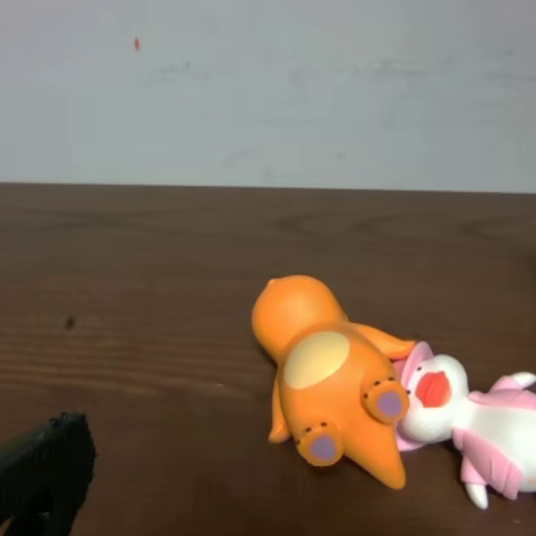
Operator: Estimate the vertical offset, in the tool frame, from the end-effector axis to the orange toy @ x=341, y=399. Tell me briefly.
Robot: Go 9.5 centimeters down.
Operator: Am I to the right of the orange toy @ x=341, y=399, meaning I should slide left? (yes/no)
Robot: No
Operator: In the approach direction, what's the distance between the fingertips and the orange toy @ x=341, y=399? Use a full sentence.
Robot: Depth-wise, along the approach, the orange toy @ x=341, y=399 lies in front of the fingers by 12.0 centimeters.
